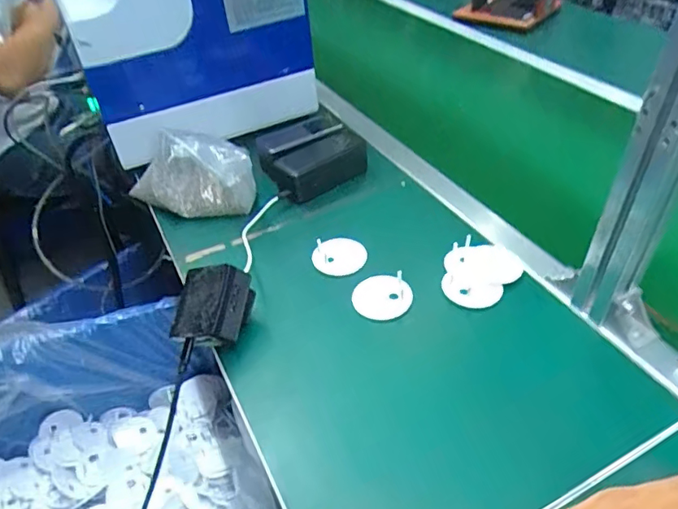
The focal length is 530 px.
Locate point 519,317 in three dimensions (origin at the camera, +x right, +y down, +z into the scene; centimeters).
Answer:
(18.8, 6.6, 54.9)

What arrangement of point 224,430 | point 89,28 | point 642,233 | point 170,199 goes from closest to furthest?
1. point 642,233
2. point 89,28
3. point 170,199
4. point 224,430

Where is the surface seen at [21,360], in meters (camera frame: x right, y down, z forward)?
(-0.442, 0.148, 0.734)

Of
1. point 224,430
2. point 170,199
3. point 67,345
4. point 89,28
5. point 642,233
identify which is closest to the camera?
point 642,233

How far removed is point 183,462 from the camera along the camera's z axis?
82.2cm

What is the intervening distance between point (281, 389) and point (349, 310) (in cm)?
10.8

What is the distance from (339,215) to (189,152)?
0.200 m

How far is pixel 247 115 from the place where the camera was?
2.534 ft

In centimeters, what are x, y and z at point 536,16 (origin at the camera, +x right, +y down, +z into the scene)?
(42.6, -51.4, 114.1)

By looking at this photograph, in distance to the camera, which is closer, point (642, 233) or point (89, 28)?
point (642, 233)

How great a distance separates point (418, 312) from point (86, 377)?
0.539 metres

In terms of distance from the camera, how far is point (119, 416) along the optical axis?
88.2cm

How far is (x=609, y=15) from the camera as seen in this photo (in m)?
2.239

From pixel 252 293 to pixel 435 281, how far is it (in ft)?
0.645

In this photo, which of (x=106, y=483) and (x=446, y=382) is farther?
(x=106, y=483)

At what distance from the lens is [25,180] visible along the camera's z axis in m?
1.086

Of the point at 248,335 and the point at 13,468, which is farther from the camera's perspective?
the point at 13,468

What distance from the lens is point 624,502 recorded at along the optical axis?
0.969ft

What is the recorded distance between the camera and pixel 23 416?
2.669 ft

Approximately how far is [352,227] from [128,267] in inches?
29.89

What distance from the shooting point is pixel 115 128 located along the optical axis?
0.743 meters

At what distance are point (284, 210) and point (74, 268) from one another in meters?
0.817

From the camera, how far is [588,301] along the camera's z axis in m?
0.519
